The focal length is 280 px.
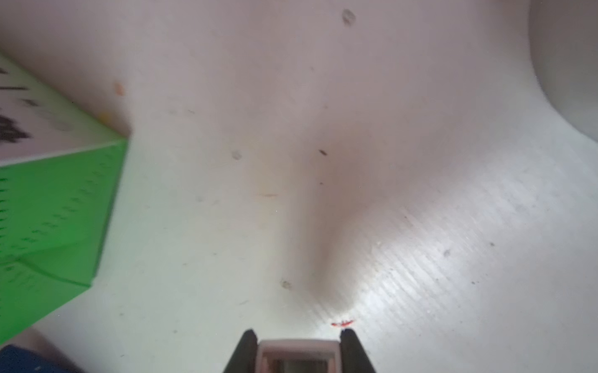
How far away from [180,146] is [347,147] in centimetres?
9.1

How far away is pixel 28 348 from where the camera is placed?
0.823 ft

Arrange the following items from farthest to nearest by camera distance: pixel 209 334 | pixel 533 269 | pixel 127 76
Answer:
pixel 209 334 > pixel 127 76 > pixel 533 269

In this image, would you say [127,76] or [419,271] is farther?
[127,76]

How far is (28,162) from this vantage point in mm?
117

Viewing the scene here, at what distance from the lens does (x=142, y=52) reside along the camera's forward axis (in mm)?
147

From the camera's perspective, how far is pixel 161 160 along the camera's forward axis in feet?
0.524

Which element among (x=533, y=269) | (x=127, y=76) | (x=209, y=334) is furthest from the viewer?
(x=209, y=334)

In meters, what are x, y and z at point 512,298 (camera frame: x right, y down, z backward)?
(0.095, 0.046, -0.123)

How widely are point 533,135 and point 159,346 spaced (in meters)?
0.243

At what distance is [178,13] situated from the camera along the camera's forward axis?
13.6 centimetres

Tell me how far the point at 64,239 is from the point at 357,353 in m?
0.164

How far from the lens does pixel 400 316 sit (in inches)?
5.56

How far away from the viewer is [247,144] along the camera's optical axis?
0.467ft

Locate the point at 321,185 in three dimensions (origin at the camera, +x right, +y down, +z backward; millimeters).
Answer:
(11, -1, -136)

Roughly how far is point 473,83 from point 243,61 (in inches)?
3.89

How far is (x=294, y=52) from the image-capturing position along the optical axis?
12.5 centimetres

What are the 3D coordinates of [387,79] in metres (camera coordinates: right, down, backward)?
(0.037, -0.042, -0.116)

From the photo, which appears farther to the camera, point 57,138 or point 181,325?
point 181,325

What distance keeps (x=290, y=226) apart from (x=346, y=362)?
0.077 meters

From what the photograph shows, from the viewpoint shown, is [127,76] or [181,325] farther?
[181,325]

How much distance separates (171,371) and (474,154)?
0.752 feet

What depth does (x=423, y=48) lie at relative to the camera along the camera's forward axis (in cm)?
11.0
